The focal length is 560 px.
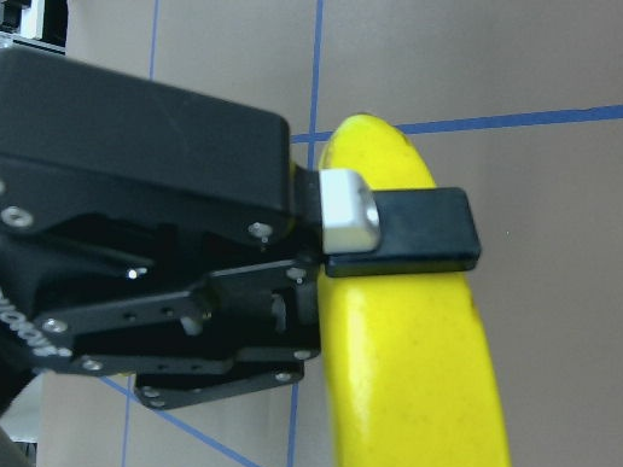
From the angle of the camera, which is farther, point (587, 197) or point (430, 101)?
point (430, 101)

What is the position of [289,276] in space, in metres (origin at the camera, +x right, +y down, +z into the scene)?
(-0.005, 0.011, 0.140)

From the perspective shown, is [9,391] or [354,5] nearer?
[9,391]

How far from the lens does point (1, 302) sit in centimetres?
13.9

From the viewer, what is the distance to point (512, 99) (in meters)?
0.45

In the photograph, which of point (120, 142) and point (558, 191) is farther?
point (558, 191)

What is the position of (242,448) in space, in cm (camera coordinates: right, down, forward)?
(-8.6, 26.8, 71.2)

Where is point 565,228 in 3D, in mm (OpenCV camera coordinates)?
(195, -4, 420)

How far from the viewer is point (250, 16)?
28.77 inches

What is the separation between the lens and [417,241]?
13.7 cm

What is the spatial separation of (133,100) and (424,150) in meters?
0.43

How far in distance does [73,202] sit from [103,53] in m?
1.09

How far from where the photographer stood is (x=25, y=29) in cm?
180.1

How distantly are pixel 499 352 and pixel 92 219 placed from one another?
401 millimetres

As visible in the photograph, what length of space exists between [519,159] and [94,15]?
38.63 inches

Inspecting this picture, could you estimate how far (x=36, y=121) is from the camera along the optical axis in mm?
108

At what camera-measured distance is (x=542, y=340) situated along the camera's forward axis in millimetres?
432

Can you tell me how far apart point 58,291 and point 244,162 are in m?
0.06

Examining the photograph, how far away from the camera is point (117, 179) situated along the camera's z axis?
10.9cm

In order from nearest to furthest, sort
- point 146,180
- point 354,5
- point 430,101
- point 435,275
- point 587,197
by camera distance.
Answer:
point 146,180 < point 435,275 < point 587,197 < point 430,101 < point 354,5

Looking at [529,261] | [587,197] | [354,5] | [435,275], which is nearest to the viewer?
[435,275]

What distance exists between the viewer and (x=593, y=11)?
40.7 centimetres

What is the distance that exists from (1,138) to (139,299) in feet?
0.16
